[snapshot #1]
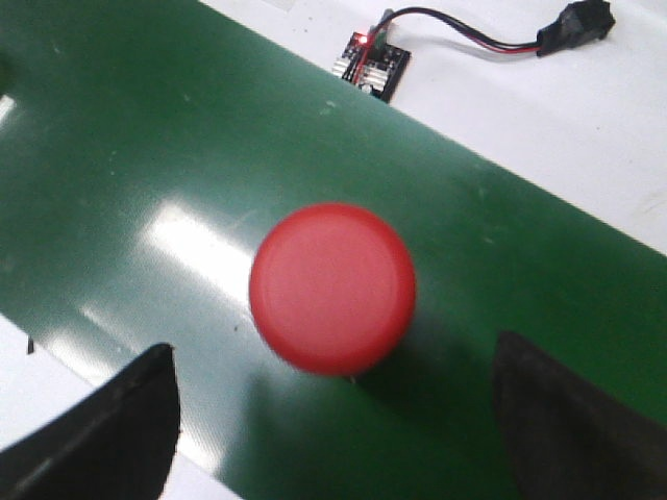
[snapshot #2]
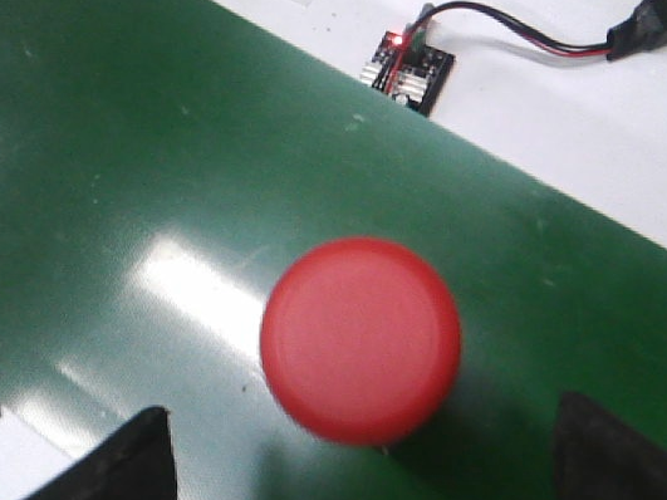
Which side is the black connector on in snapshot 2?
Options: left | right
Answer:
right
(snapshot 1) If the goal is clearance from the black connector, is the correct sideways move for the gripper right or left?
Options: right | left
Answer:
left
